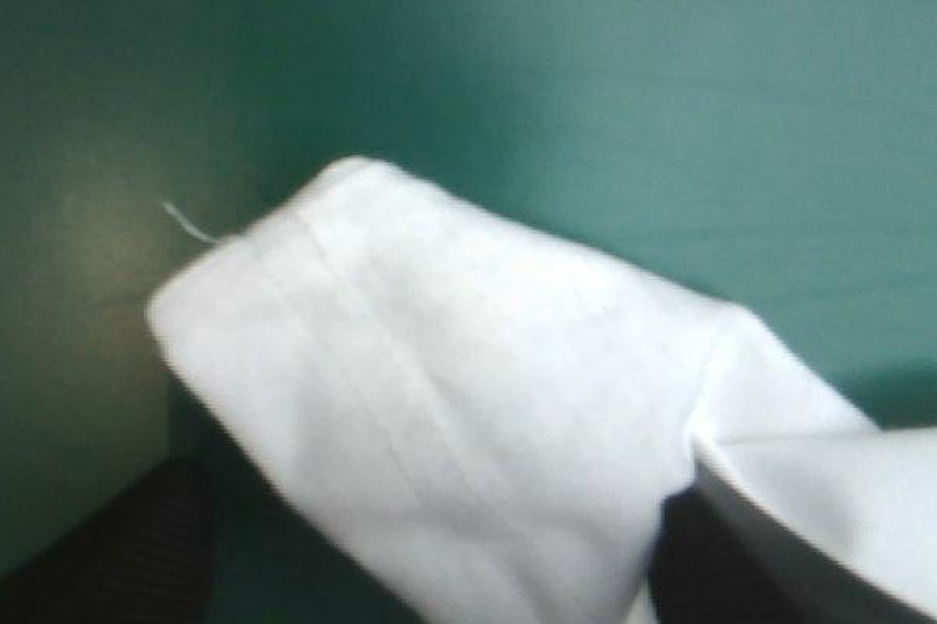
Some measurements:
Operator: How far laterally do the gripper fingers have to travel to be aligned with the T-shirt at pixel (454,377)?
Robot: 0.2 centimetres to the right
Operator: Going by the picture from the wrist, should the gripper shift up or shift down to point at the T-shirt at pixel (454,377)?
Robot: Up
